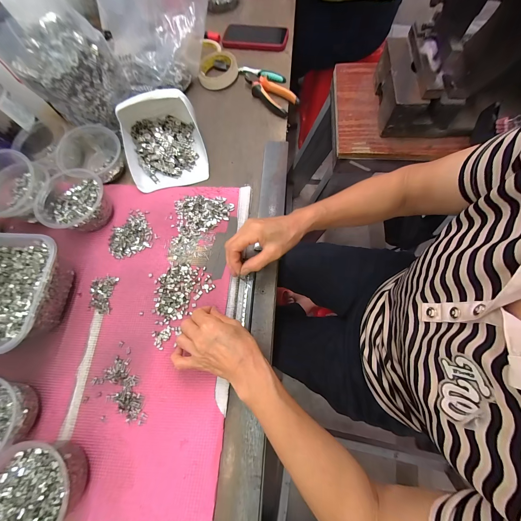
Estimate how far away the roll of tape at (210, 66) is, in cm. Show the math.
Opposite edges: (218, 51), (218, 91)
Physical size ≈ 9.8 cm
Apparent size = 91 − 51 = 40 px
Focal length ≈ 230 px
Distance = focal length × physical size ÷ apparent size = 230 × 9.8 ÷ 40 = 56.4 cm
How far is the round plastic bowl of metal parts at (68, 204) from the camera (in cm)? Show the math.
Opposite edges: (33, 208), (113, 208)
Physical size ≈ 14.6 cm
Apparent size = 113 − 33 = 80 px
Distance = focal length × physical size ÷ apparent size = 230 × 14.6 ÷ 80 = 42.0 cm
